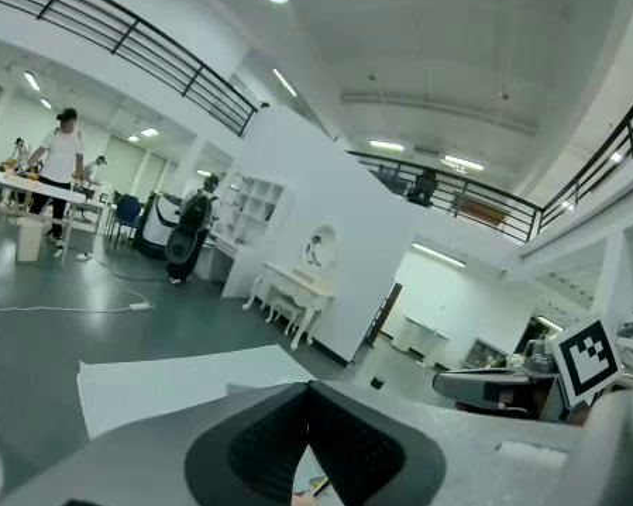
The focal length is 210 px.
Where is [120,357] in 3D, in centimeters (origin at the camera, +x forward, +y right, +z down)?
(103.4, -135.7, 69.0)

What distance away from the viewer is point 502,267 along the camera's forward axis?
311.8 cm

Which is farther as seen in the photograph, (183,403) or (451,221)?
(451,221)

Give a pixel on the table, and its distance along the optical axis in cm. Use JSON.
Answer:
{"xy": [178, 385], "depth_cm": 41.6}

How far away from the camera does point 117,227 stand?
8.802ft

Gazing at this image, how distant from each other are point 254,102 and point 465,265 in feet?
18.56

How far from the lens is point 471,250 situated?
11.040 ft

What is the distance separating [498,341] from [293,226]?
4566 mm

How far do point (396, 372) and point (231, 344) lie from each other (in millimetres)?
2523

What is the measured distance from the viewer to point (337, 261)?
9.147 feet

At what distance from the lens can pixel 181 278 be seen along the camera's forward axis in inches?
102.79

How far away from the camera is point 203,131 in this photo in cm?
346.6

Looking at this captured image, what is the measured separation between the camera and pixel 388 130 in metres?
5.04

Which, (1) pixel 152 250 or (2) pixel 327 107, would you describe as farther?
(2) pixel 327 107

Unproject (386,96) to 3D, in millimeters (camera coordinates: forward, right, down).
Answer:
(4502, 1700, -3805)

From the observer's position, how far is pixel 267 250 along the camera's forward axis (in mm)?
3180

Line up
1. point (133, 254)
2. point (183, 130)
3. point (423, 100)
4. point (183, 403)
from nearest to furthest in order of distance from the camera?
point (183, 403), point (133, 254), point (183, 130), point (423, 100)

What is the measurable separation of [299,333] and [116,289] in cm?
212.8
